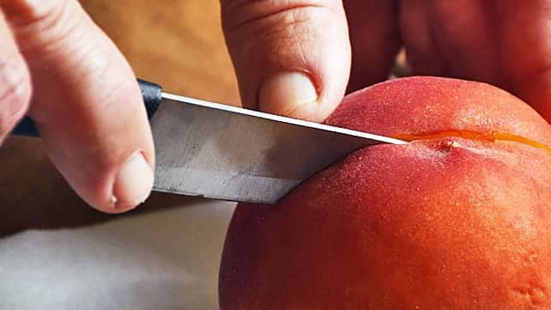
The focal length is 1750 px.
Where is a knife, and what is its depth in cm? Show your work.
Position in the image: (235, 148)
Edges: (15, 127), (403, 142)
Size in pixels = sqrt((403 - 15)^2 + (142 - 127)^2) = 388 px
True size ≈ 7.5 cm
Distance from the camera = focal length * true size / size in pixels = 1750 * 7.5 / 388 = 33.8 cm
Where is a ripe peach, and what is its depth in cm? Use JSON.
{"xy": [415, 282], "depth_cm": 32.8}
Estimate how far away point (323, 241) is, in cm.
33.5
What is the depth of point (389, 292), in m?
0.328
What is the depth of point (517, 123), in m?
0.355
